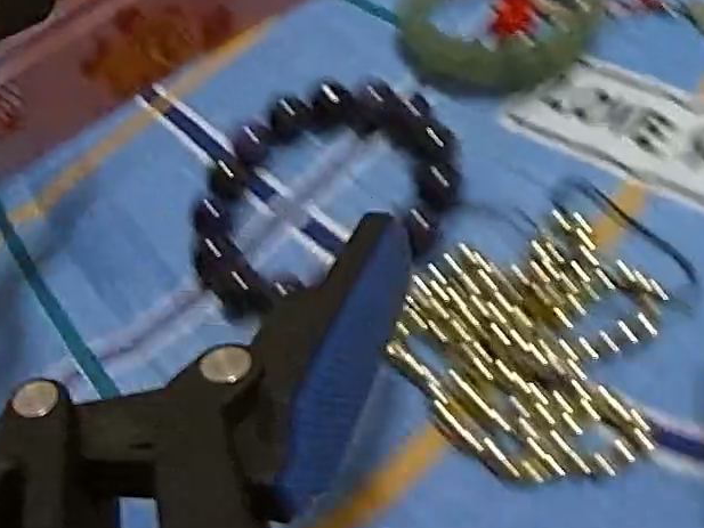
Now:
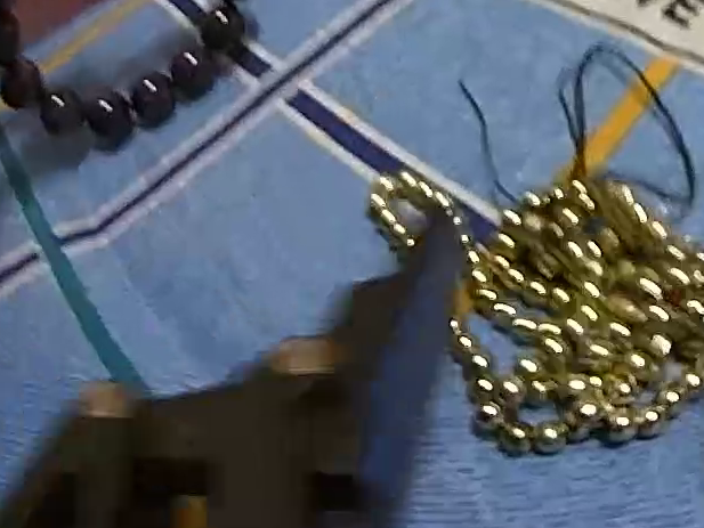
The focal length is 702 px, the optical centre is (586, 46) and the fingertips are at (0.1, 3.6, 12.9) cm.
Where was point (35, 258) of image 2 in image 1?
[76, 374]
